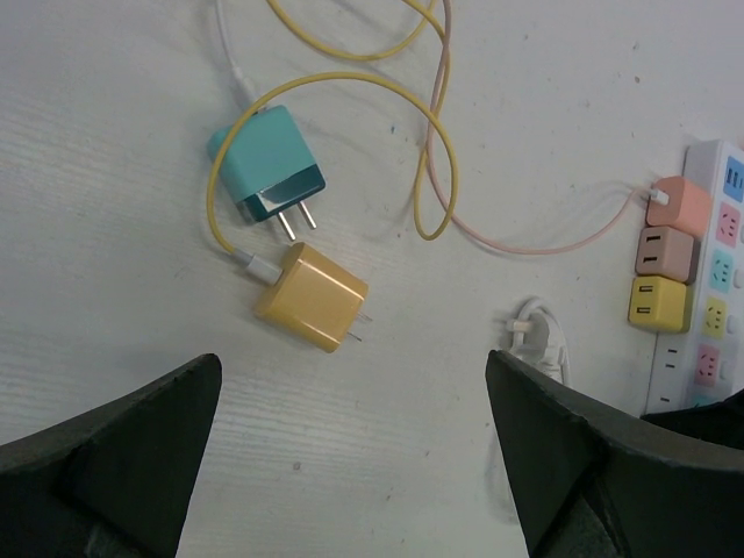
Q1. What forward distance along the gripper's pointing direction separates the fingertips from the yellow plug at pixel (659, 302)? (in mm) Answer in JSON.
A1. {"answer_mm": 144}

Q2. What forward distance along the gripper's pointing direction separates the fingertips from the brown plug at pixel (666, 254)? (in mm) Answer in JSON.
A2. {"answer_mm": 175}

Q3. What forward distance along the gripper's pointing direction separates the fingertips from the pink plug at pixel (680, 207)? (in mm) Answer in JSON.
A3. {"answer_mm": 203}

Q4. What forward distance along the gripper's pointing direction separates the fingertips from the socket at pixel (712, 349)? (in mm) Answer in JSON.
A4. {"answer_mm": 128}

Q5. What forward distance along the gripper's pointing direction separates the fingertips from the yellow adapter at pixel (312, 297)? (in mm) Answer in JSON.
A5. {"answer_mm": 62}

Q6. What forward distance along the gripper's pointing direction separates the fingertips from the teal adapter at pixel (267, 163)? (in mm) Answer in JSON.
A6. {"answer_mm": 102}

